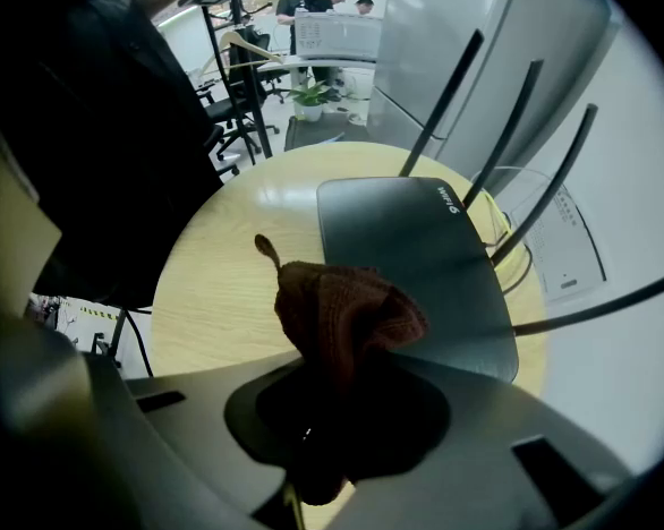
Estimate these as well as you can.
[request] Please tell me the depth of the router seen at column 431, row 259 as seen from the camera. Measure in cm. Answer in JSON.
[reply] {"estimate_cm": 14.6}
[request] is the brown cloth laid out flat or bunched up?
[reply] bunched up
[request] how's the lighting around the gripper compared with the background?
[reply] darker near the gripper, brighter behind
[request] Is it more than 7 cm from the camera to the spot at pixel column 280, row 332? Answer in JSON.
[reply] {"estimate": true}
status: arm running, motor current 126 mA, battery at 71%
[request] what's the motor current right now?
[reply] the motor current is 126 mA.
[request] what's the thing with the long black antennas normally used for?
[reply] providing wifi internet
